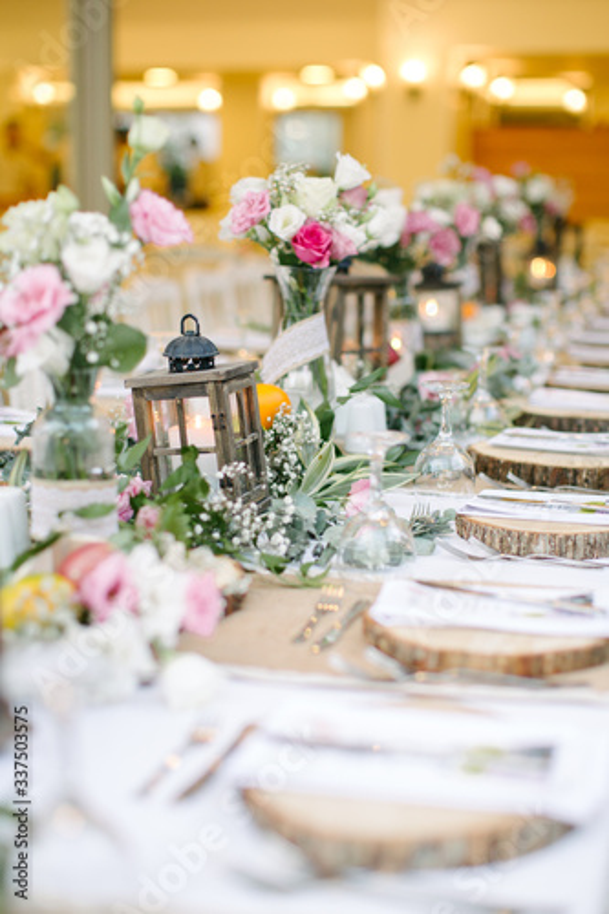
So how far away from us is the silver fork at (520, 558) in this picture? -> The silver fork at (520, 558) lies at roughly 2.2 m from the camera.
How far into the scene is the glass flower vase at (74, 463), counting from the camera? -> From the lens, the glass flower vase at (74, 463) is about 1.8 m away.
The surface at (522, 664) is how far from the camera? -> In this image, the depth of the surface at (522, 664) is roughly 1.8 m.
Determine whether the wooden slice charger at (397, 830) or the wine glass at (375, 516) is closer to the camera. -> Measured from the camera, the closer of the wooden slice charger at (397, 830) and the wine glass at (375, 516) is the wooden slice charger.
